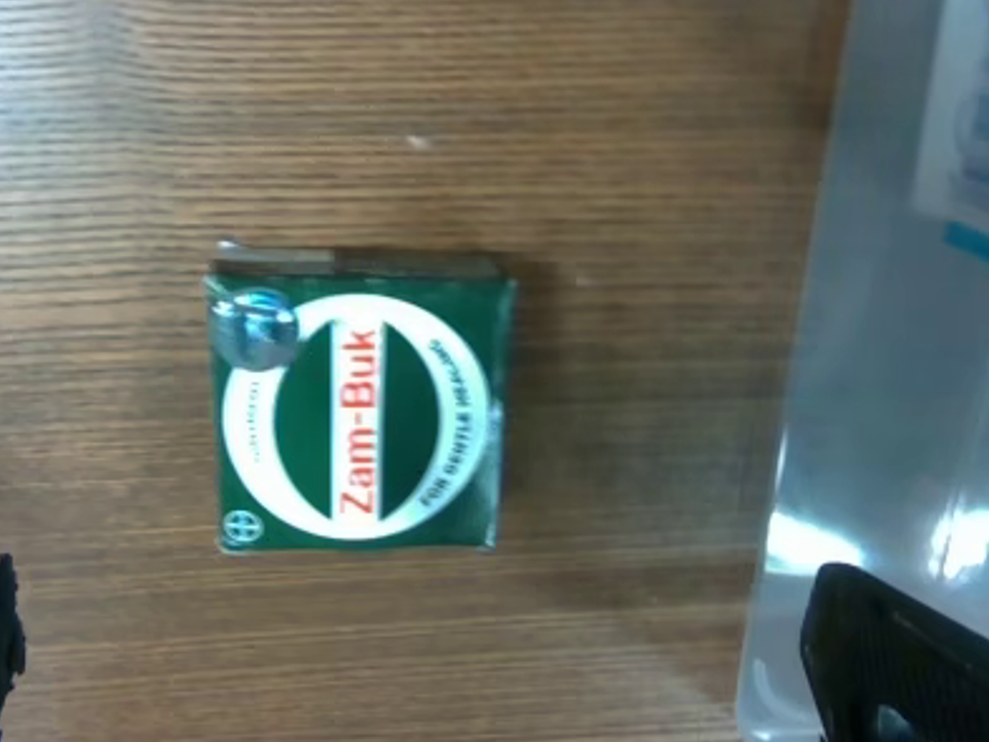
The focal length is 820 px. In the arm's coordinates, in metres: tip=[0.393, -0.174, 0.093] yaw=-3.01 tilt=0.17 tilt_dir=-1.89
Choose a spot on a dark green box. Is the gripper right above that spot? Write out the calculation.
Dark green box: at (356, 411)
Where the gripper would land: (386, 363)
Offset right in the image ≈ -0.006 m
Offset up in the image ≈ -0.010 m
Image right, in the arm's axes = (cos(yaw), sin(yaw)) = (cos(-3.01), sin(-3.01)) = (-0.991, -0.131)
Image up, in the arm's axes = (-sin(yaw), cos(yaw)) = (0.131, -0.991)
Move = offset right × image right + offset up × image up = -0.006 × (-0.991, -0.131) + (-0.010) × (0.131, -0.991) = (0.005, 0.011) m
New position = tip + move = (0.393, -0.174) + (0.005, 0.011) = (0.398, -0.163) m
Distance to move = √(0.005² + 0.011²) = 0.012 m
Lined up (within 0.02 m)? 0.012 < 0.02, so yes
